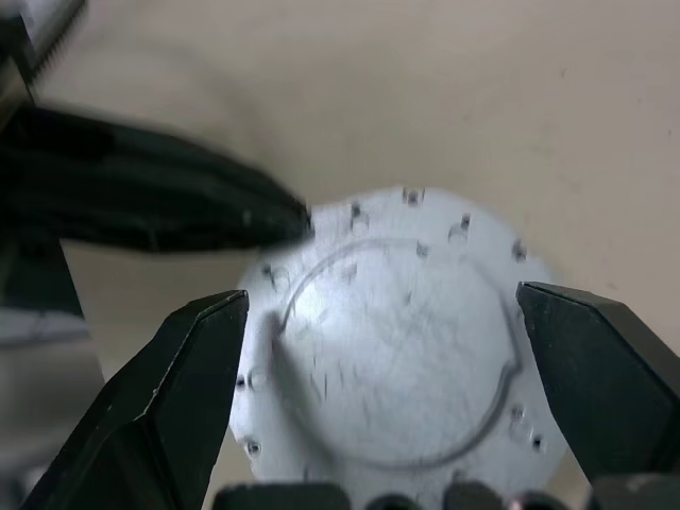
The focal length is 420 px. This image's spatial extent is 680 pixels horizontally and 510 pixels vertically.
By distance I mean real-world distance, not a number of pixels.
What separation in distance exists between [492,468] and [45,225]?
121 millimetres

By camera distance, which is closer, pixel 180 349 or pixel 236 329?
pixel 180 349

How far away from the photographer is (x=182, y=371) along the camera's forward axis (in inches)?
2.57

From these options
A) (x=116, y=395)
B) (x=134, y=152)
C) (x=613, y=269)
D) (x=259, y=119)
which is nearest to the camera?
(x=116, y=395)

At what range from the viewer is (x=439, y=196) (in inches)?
4.64

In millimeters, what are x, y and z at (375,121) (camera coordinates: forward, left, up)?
(166, -17, 52)

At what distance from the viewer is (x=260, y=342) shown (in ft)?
0.383

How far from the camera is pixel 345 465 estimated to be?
104 mm

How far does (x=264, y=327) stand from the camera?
0.387 feet

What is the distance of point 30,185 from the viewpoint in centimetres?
9.8

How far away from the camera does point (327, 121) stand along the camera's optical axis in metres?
0.168

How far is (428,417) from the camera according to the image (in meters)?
0.096

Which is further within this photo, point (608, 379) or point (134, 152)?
point (134, 152)

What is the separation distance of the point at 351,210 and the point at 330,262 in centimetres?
1.7

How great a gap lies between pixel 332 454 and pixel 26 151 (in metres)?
0.104

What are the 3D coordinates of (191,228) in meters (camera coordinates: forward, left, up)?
(0.109, 0.037, 0.006)

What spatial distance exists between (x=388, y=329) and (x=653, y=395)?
6.1 centimetres

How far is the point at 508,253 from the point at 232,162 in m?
0.076

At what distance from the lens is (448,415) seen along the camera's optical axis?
0.314ft

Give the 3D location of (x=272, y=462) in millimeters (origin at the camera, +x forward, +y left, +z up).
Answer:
(106, 16, -53)

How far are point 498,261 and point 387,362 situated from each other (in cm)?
3.8

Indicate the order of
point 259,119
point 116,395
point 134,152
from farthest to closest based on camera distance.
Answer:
point 259,119, point 134,152, point 116,395

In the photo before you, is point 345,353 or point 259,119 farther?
point 259,119
